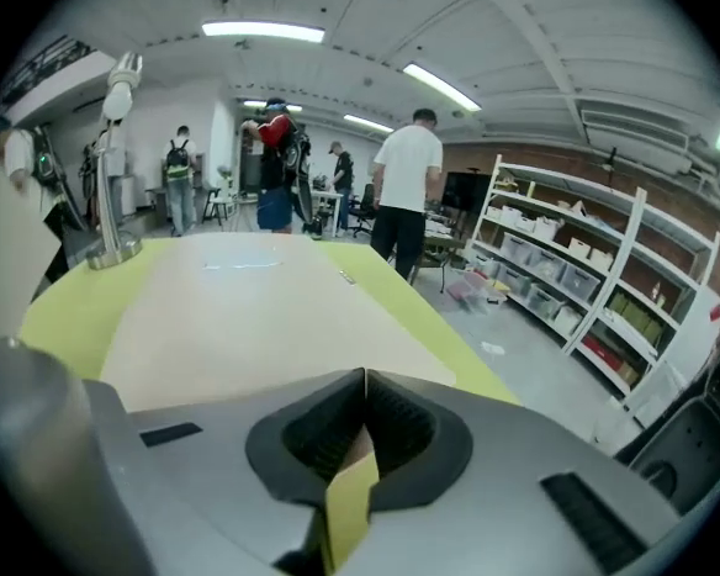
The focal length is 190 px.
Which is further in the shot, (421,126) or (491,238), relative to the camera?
(491,238)

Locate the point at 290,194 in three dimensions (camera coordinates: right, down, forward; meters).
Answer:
(-0.631, -0.836, 1.509)

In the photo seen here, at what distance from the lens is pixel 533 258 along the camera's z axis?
1.803 meters

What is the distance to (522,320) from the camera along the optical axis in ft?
6.020

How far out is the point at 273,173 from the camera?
1.367 metres

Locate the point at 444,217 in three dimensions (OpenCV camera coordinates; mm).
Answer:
(1812, -1509, 3620)

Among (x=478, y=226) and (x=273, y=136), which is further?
(x=478, y=226)

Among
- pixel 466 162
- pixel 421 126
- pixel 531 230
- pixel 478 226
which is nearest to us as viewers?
pixel 421 126

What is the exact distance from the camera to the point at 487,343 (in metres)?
1.425

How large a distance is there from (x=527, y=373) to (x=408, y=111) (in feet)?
16.318

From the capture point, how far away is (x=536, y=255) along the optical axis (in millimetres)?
1754

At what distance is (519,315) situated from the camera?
192.4 centimetres

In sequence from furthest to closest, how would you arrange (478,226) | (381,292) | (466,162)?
(466,162) > (478,226) > (381,292)

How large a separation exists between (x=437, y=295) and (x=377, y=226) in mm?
1075

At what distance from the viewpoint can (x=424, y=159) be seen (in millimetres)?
1129

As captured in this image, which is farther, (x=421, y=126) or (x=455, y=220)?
(x=455, y=220)

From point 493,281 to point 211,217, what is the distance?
5.027 m

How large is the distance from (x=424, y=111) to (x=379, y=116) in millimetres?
3834

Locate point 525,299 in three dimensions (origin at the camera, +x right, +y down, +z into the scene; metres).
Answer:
(2.163, 0.163, 1.934)

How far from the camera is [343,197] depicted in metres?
3.060

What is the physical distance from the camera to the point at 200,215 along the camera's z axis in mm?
2651

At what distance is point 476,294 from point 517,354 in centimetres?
74.6

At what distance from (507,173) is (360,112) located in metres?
3.582
